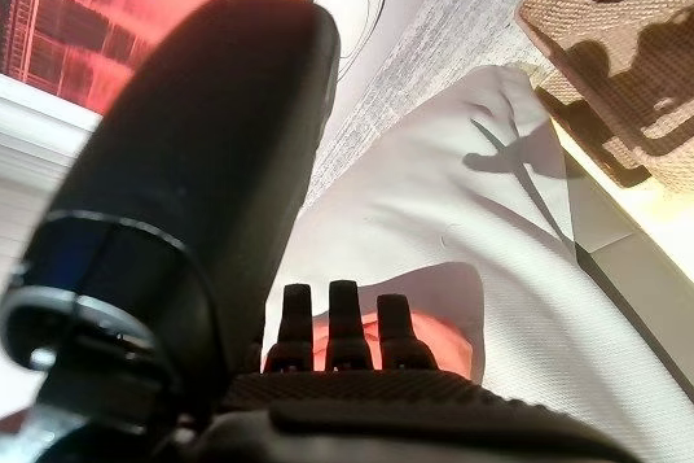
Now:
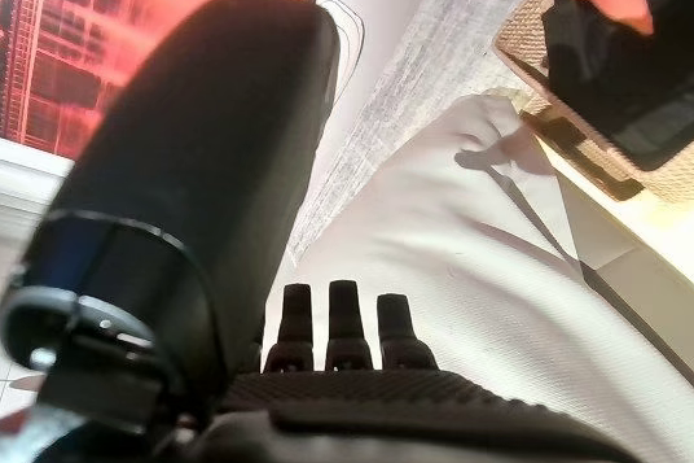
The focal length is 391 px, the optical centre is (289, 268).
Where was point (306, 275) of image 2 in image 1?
[302, 236]
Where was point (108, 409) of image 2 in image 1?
on the gripper
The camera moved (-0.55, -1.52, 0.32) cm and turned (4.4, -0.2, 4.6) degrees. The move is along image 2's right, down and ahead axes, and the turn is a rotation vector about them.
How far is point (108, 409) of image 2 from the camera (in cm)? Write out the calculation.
Same point in image 1: it moves with the camera, so can't triangulate
Estimated depth ≈ 5.2 cm
